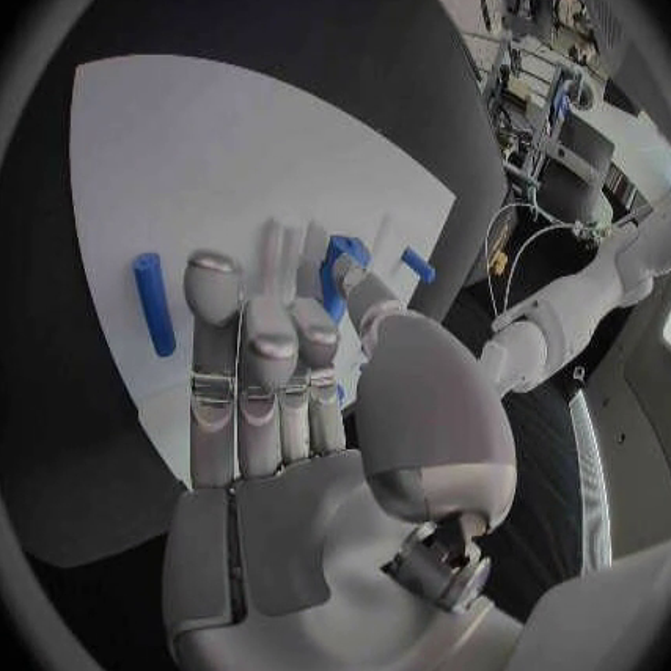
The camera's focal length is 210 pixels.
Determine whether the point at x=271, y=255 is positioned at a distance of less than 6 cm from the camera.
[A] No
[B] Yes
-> A
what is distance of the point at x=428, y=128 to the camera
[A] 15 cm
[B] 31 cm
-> A
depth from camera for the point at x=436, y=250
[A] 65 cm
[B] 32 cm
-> B
